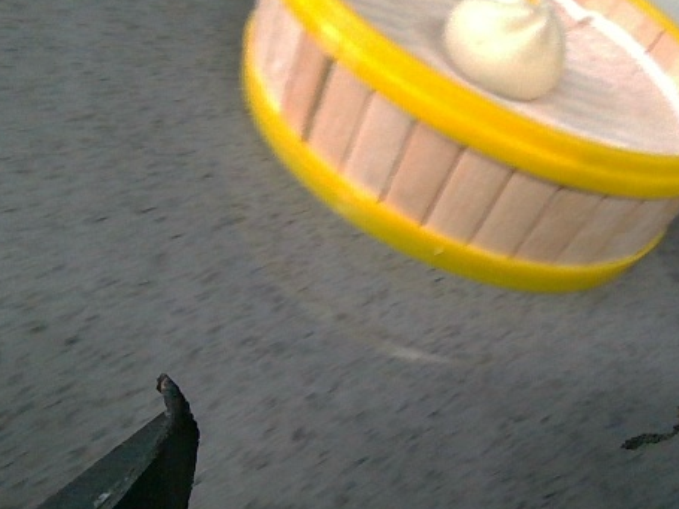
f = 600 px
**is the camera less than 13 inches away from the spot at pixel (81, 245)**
yes

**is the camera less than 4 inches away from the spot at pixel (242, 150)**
no

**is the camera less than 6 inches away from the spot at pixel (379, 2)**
no

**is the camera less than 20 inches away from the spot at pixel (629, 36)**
yes

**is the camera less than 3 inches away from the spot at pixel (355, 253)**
no

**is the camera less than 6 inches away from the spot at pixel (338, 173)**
no

